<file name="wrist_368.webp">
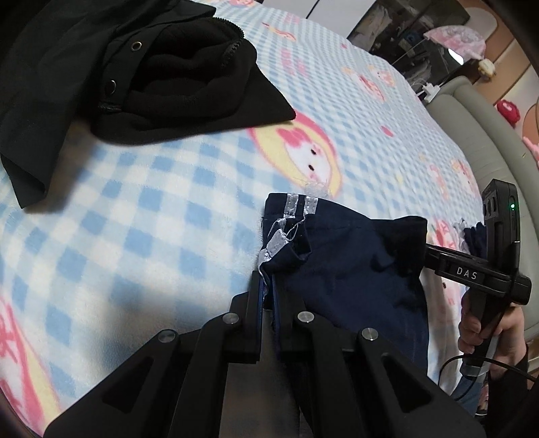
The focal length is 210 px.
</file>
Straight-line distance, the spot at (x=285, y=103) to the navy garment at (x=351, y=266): 0.176 meters.
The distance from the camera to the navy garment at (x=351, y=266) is 0.138 meters.
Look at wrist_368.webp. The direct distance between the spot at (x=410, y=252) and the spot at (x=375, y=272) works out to 0.047 meters.
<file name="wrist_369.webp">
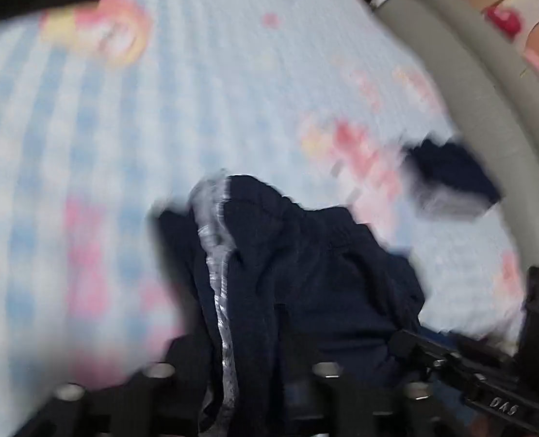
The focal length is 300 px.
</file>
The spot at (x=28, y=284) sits 0.097 meters from the camera.
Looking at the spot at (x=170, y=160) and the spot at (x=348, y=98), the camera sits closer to the spot at (x=170, y=160).
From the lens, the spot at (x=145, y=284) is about 0.139 meters away.
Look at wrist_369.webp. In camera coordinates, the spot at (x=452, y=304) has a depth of 0.368 meters.
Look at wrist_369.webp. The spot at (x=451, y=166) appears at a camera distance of 0.427 meters.
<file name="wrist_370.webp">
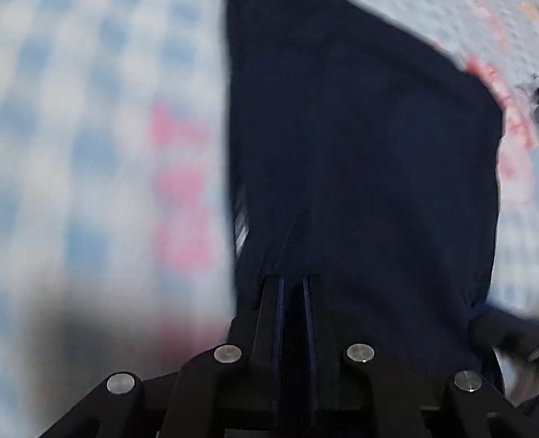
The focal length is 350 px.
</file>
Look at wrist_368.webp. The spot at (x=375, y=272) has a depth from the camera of 0.152 meters.
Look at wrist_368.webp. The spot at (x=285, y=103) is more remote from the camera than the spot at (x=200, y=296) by 0.105 meters.
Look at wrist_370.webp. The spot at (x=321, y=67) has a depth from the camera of 0.158 meters.
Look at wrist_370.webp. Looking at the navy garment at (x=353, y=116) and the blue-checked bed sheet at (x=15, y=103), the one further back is the navy garment.
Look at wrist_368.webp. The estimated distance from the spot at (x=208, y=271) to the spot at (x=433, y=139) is 0.872 meters.
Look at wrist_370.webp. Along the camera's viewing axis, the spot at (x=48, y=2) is 0.109 meters out.
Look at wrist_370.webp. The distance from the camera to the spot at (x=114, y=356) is 0.095 meters.
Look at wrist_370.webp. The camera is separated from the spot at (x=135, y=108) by 0.121 meters.
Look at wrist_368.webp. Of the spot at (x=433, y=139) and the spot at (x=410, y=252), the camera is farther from the spot at (x=433, y=139).
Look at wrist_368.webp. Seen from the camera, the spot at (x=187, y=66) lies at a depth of 0.119 meters.
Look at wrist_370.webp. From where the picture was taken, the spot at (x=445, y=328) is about 0.148 meters away.
